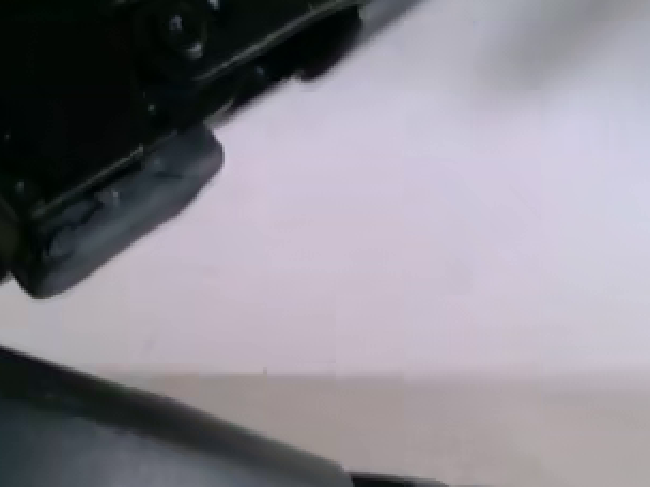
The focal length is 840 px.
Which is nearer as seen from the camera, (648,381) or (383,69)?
(383,69)

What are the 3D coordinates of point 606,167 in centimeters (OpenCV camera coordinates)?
(14.5, -3.9, 44.3)

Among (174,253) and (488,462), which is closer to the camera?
(174,253)

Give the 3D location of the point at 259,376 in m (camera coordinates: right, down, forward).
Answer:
(-0.058, 0.117, 0.735)

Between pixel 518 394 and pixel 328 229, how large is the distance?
0.412 m

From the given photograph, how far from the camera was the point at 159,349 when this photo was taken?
0.654m

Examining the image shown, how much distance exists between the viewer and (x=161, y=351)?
2.147ft

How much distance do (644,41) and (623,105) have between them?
0.146ft

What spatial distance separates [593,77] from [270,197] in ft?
0.563

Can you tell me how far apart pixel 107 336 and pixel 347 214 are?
245mm

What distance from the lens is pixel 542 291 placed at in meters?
0.589

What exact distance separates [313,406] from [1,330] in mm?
310

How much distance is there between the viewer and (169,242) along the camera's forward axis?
1.599 ft

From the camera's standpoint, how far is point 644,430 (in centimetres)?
86.2

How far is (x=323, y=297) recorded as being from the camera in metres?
0.576

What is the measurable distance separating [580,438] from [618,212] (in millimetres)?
426

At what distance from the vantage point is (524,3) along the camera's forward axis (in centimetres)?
32.7

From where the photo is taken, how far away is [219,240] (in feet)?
1.609

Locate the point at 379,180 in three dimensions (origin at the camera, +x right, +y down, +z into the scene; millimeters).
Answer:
(28, -33, 441)

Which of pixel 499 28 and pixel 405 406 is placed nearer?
pixel 499 28

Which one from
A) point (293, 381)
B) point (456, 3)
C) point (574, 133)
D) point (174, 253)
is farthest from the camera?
point (293, 381)

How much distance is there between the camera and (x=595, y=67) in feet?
1.202

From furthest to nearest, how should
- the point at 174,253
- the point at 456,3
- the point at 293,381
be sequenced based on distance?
the point at 293,381 → the point at 174,253 → the point at 456,3
